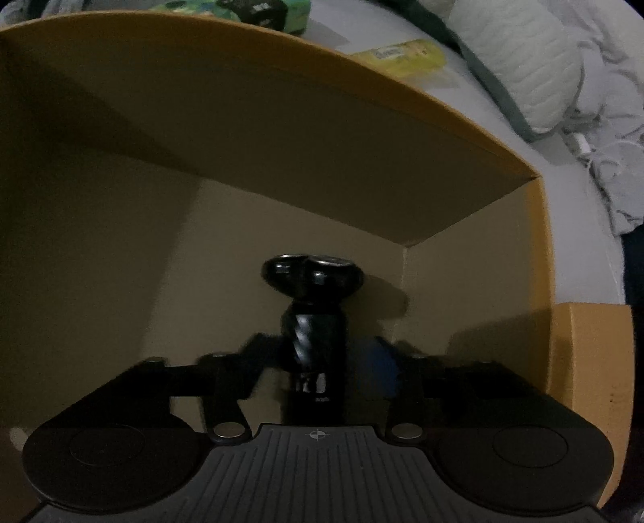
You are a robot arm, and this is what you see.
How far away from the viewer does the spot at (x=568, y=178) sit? 37.5 cm from the camera.
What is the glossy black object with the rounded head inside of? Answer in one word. Box
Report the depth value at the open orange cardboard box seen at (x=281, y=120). I'd say 11.8 cm.
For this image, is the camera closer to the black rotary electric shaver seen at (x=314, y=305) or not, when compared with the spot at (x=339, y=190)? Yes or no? yes
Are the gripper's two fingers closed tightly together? No, they are apart.
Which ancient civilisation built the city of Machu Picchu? The Inca civilisation built Machu Picchu.
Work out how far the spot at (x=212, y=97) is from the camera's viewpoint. Maybe 10.8 cm.
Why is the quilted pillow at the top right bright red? The quilted pillow isn't red; it is whitish with a dark green edge.
